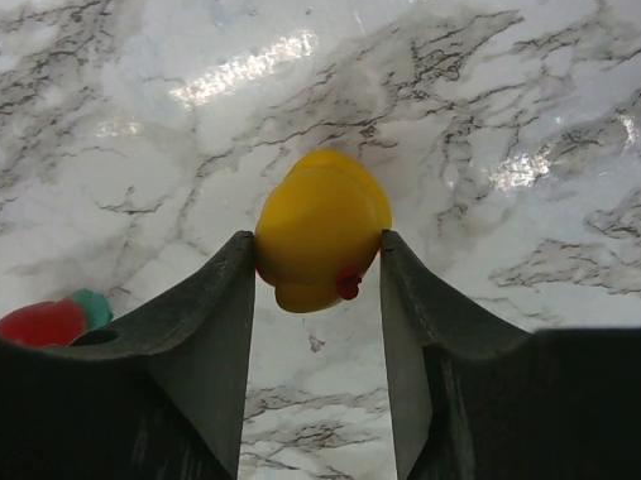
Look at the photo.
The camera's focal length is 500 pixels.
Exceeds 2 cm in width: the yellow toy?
Yes.
